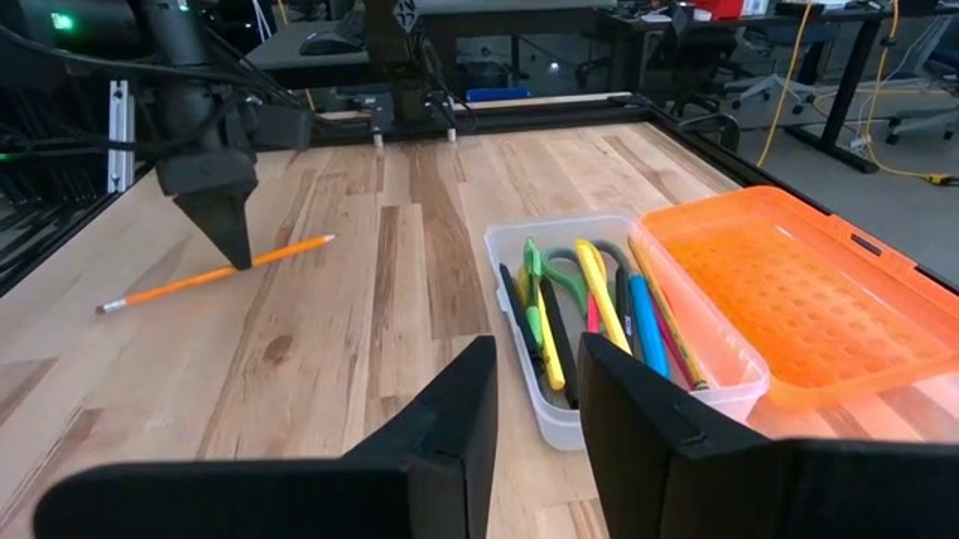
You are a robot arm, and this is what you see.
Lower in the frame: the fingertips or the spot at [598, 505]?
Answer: the spot at [598, 505]
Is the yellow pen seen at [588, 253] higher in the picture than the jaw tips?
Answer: yes
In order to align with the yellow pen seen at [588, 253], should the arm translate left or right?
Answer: right
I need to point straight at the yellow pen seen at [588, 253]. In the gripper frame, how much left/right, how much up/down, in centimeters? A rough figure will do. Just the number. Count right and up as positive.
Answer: (7, -6)
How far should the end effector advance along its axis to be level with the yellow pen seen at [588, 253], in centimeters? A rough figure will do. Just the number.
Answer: 26
